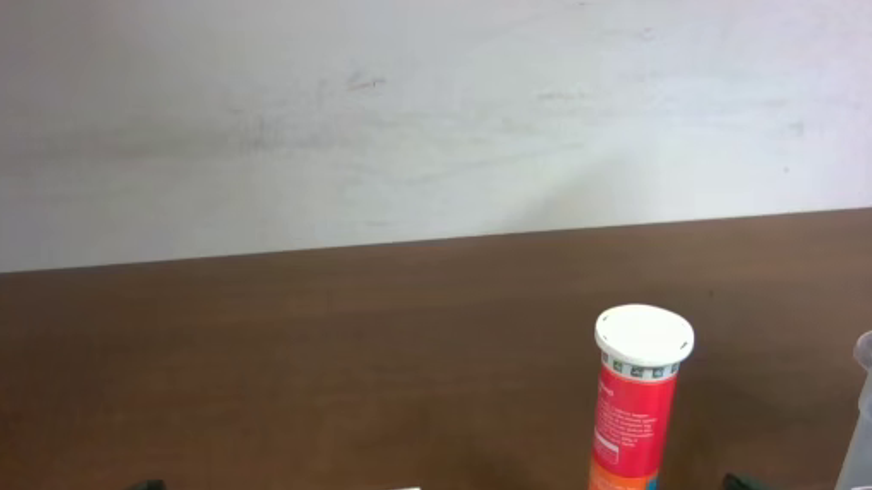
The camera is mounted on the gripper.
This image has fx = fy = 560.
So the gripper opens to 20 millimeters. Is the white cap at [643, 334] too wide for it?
yes

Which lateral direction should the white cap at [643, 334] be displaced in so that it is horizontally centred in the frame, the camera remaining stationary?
left

